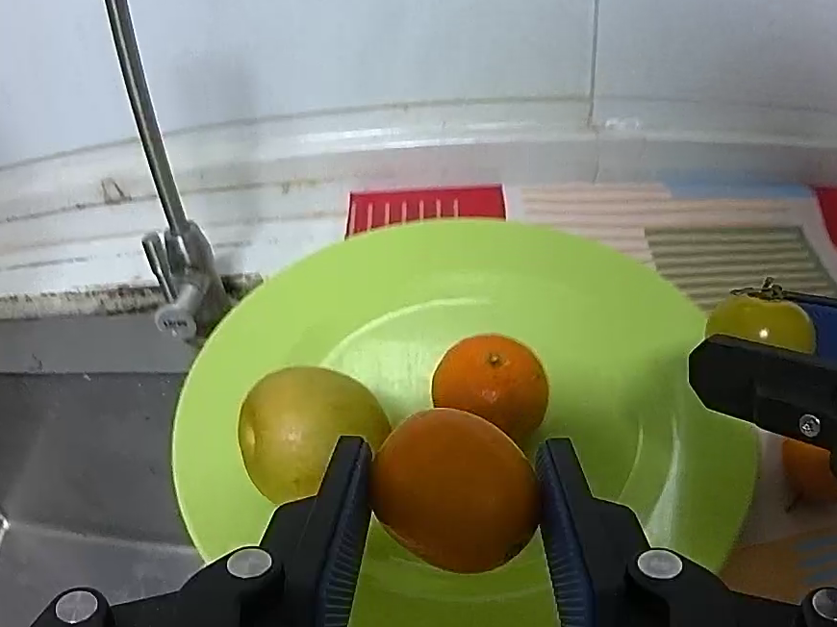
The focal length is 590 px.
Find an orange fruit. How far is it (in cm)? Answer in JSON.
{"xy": [451, 485], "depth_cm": 10.2}
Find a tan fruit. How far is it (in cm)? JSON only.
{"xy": [296, 412], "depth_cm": 16.9}
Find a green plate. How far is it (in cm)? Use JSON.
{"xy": [371, 307], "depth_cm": 26.1}
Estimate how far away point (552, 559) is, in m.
0.10
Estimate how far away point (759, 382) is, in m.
0.11
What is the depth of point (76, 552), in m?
0.20
